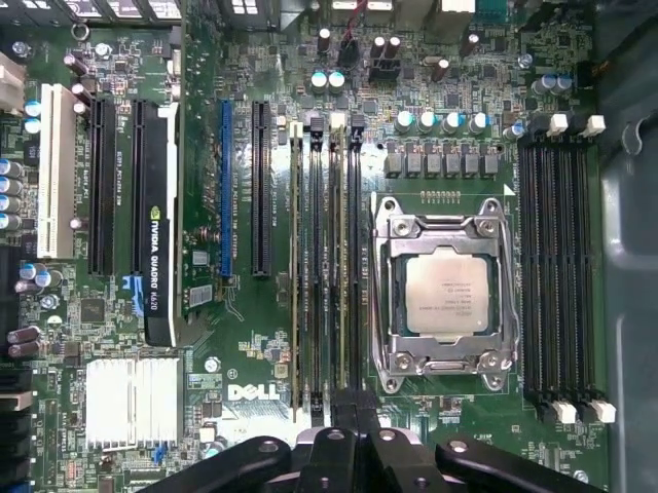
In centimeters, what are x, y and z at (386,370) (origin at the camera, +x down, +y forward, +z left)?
(6.1, 21.2, -3.1)

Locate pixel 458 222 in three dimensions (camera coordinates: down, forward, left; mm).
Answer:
(-16, 215, -69)

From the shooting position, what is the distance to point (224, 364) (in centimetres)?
21.0

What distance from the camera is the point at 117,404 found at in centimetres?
19.7

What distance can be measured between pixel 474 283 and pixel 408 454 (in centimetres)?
13.0

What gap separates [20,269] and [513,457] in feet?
0.746

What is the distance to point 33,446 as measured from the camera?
20.3cm

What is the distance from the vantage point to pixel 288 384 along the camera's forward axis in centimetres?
21.1

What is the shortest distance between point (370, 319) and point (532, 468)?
124 mm

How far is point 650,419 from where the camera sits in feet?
0.646

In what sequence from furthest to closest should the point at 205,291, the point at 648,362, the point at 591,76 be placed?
the point at 591,76 > the point at 648,362 > the point at 205,291

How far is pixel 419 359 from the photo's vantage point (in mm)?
210

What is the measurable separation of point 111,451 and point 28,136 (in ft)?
0.552

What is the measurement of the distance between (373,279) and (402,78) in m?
0.111

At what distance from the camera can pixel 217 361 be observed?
0.209 meters

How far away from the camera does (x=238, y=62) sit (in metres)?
0.218

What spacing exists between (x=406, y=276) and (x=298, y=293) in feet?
0.185

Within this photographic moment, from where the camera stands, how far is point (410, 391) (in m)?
0.214

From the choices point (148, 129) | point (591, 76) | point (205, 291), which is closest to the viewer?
point (148, 129)

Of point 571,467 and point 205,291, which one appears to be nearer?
point 205,291

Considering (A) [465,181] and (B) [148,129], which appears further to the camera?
(A) [465,181]

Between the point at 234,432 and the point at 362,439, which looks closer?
the point at 362,439

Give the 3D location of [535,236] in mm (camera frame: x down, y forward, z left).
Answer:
(-9, 218, -112)
